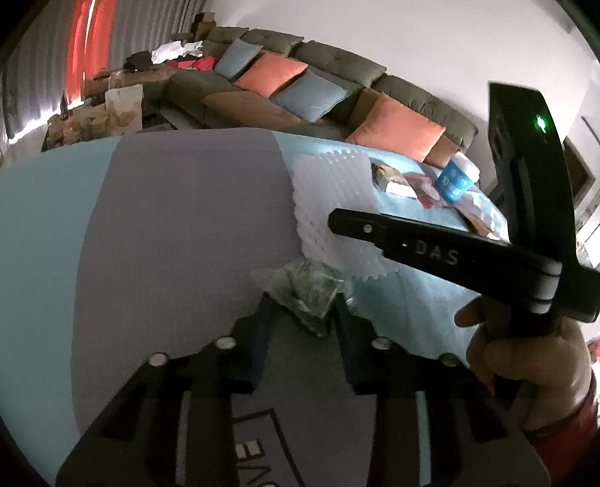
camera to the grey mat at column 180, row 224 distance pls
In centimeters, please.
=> 13.8 cm
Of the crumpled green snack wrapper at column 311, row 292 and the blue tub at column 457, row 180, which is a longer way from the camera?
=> the blue tub
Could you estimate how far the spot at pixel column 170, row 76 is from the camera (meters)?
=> 1.369 m
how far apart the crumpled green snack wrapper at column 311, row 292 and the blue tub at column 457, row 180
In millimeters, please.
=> 317 mm
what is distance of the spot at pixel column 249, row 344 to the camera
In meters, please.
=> 0.077 m
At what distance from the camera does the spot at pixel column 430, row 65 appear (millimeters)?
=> 1030 mm
